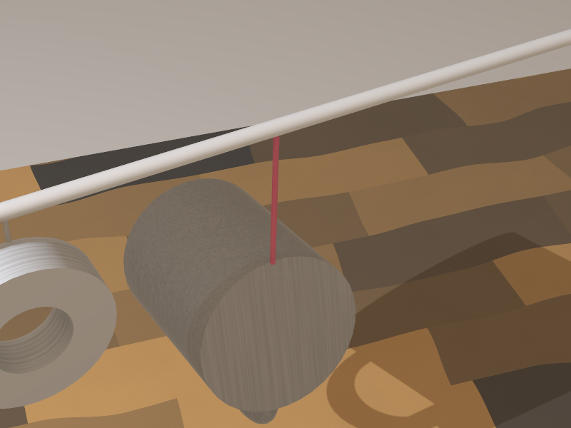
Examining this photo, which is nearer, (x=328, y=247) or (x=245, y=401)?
(x=245, y=401)

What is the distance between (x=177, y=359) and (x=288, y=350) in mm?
172

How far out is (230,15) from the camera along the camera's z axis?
99.44 inches

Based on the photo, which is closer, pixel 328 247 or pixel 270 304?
pixel 270 304

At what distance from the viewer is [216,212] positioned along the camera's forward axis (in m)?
0.542

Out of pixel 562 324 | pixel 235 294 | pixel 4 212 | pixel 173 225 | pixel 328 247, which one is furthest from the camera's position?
pixel 328 247

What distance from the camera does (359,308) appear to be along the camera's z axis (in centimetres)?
71.7

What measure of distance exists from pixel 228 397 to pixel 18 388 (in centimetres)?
11.0

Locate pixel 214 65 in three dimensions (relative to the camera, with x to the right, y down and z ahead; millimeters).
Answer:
(-145, -304, 2376)

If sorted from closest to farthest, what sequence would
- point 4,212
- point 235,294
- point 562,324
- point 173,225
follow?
point 4,212, point 235,294, point 173,225, point 562,324

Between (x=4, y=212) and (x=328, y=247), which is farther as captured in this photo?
(x=328, y=247)

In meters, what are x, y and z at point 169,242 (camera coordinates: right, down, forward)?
(-0.054, 0.013, 0.540)

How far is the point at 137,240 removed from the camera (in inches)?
22.10

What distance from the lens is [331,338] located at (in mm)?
533

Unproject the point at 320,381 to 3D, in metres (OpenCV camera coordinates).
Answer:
(0.016, 0.078, 0.540)

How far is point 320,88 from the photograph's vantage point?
7.629ft

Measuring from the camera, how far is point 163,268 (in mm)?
536

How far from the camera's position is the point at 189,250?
20.75 inches

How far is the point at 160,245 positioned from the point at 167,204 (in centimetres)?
2.5

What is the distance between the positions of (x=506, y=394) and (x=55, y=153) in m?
1.588

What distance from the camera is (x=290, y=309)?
1.689ft

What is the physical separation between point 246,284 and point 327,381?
0.625ft

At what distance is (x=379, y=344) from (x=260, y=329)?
19.8 cm
